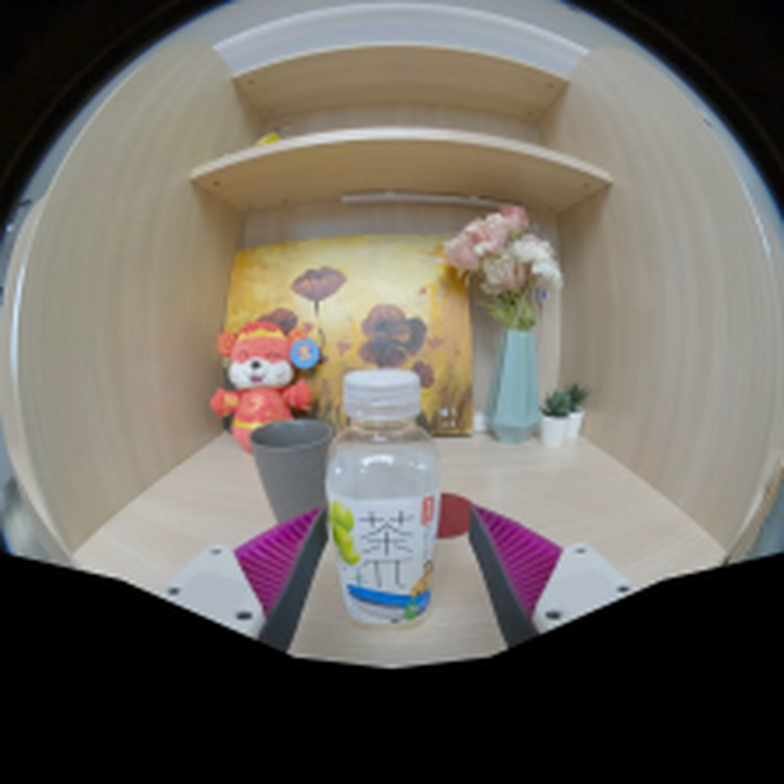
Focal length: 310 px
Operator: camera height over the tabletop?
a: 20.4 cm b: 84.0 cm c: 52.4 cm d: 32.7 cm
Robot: a
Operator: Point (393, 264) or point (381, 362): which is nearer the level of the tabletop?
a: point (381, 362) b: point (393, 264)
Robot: a
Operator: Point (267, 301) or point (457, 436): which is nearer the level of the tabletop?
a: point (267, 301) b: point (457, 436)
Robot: b
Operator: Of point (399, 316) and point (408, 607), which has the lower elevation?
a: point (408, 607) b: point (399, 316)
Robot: a
